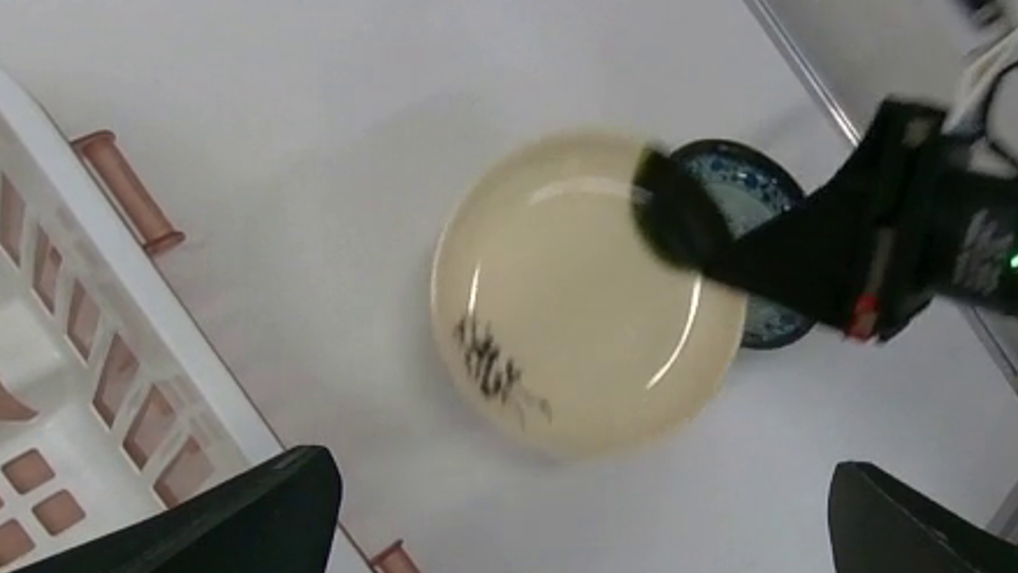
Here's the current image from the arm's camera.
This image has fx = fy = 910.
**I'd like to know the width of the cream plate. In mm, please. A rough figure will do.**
114

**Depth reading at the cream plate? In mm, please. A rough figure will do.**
439

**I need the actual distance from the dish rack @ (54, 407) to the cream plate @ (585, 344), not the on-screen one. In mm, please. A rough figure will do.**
235

